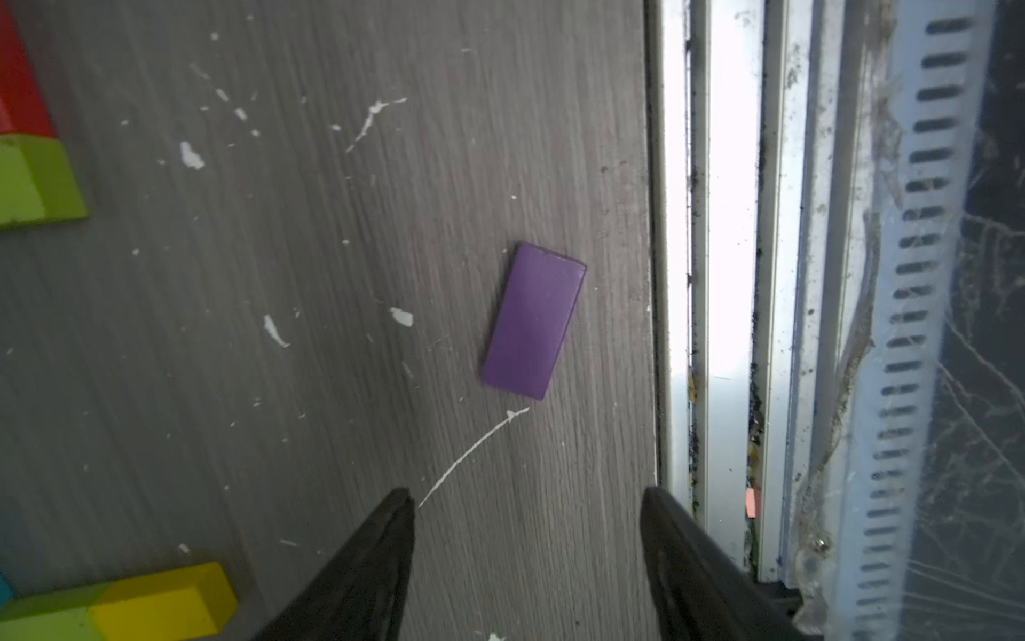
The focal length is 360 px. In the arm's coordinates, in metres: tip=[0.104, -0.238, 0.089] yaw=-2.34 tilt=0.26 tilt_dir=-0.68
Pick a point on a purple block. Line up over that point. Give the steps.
Purple block: at (546, 276)
Going straight down, the gripper lands at: (524, 397)
Offset right in the picture ~ 0.009 m
Offset up in the picture ~ 0.051 m
Picture right, in the arm's axes = (cos(yaw), sin(yaw)) = (cos(-2.34), sin(-2.34)) = (-0.696, -0.718)
Picture up, in the arm's axes = (-sin(yaw), cos(yaw)) = (0.718, -0.696)
Move = offset right * picture right + offset up * picture up = 0.009 * (-0.696, -0.718) + 0.051 * (0.718, -0.696) = (0.030, -0.042) m
Target = tip + move = (0.104, -0.238) + (0.030, -0.042) = (0.134, -0.280) m
Length of the move = sqrt(0.030**2 + (-0.042)**2) = 0.052 m
Lined up before moving (within 0.02 m)? 0.052 >= 0.02, so no
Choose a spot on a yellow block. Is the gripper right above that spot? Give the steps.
Yellow block: at (179, 604)
Going straight down, the gripper lands at: (524, 397)
Offset right in the picture ~ -0.179 m
Offset up in the picture ~ -0.110 m
Picture right, in the arm's axes = (cos(yaw), sin(yaw)) = (cos(-2.34), sin(-2.34)) = (-0.696, -0.718)
Picture up, in the arm's axes = (-sin(yaw), cos(yaw)) = (0.718, -0.696)
Move = offset right * picture right + offset up * picture up = -0.179 * (-0.696, -0.718) + (-0.110) * (0.718, -0.696) = (0.046, 0.205) m
Target = tip + move = (0.104, -0.238) + (0.046, 0.205) = (0.150, -0.033) m
Length of the move = sqrt(0.046**2 + 0.205**2) = 0.210 m
Lined up (within 0.02 m)? 0.210 >= 0.02, so no
